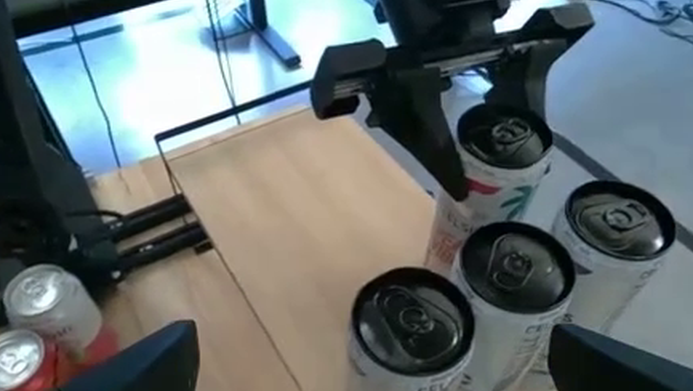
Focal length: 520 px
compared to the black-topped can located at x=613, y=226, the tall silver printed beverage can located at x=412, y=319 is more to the left in this shot.
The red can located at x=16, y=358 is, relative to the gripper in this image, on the left.
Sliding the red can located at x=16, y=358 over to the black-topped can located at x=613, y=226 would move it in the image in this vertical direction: up.
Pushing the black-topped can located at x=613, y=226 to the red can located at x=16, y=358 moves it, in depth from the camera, farther
